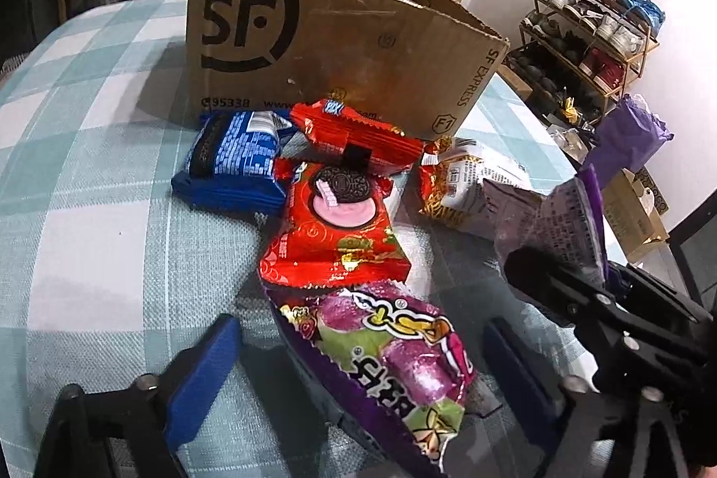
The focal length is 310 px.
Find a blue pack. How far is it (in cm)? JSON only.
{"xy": [227, 172], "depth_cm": 13.6}
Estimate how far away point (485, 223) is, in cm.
17.7
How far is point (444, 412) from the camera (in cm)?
6.7
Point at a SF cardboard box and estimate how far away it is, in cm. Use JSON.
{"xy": [283, 28], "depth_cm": 13.6}
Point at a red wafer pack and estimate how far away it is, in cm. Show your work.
Position in the image: (359, 142)
Opposite edges: (290, 111), (412, 164)
Size in pixels = √((412 − 290)² + (164 − 111)²) = 133 px
Actual size ≈ 6.7 cm
Depth = focal length × actual size / size in pixels = 310 × 6.7 / 133 = 15.6 cm
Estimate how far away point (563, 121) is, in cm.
94.7
